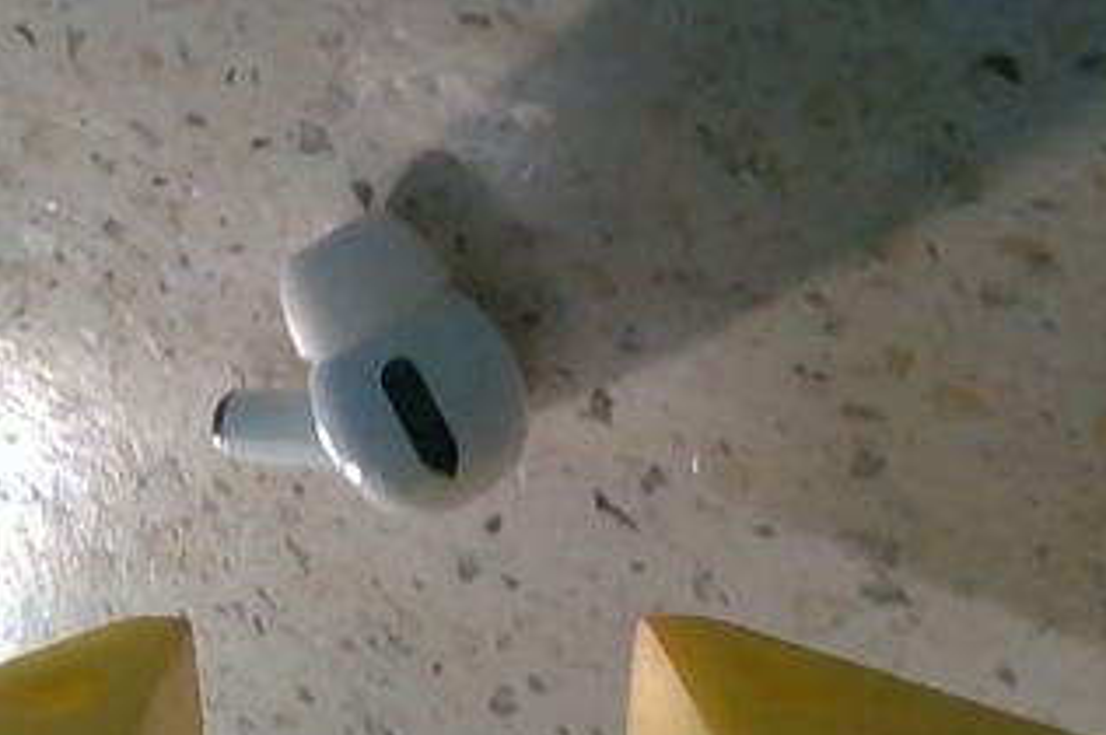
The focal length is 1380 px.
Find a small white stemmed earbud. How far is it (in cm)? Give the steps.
Pixel: (414, 407)
Endpoints: (288, 325), (522, 436)
Span in the image = sqrt((522 - 288)^2 + (436 - 325)^2) = 259 px
True span: about 1.9 cm
Depth = focal length * true span / span in the image = 1380 * 1.9 / 259 = 10.1 cm
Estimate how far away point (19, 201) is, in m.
0.128
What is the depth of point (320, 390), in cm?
10.1
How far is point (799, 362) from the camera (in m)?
0.093
